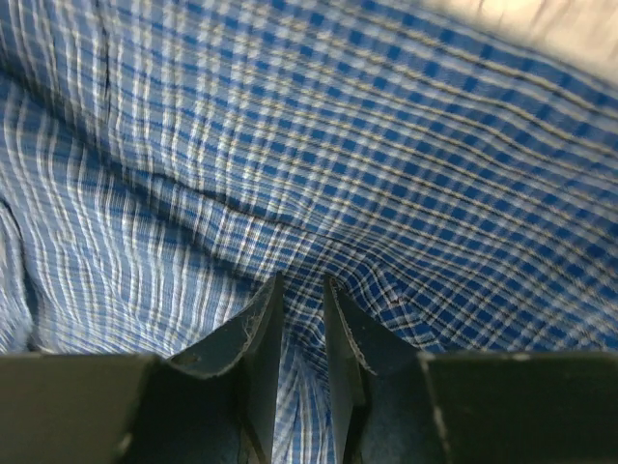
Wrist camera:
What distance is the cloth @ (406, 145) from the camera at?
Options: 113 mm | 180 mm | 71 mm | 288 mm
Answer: 113 mm
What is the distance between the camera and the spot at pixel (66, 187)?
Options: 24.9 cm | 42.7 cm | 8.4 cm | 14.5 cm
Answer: 14.5 cm
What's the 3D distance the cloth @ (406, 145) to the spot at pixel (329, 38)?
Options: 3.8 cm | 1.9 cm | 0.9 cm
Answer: 3.8 cm
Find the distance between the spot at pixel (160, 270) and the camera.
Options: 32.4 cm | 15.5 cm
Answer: 15.5 cm
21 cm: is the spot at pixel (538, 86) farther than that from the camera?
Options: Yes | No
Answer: No
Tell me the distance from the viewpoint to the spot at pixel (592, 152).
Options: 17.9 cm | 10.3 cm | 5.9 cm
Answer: 10.3 cm
